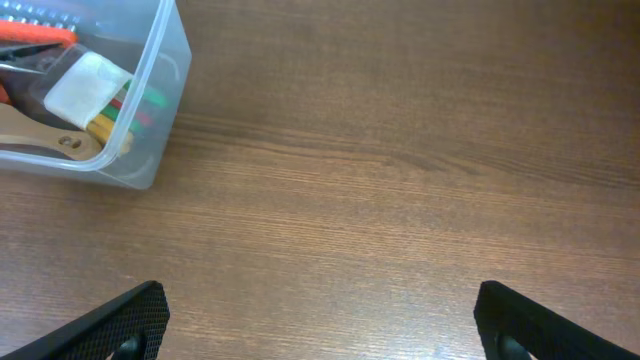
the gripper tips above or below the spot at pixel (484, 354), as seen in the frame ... above
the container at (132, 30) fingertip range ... 37.2cm
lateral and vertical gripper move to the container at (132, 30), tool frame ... left: 19.9cm; up: 7.3cm
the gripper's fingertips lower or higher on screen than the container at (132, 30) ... lower
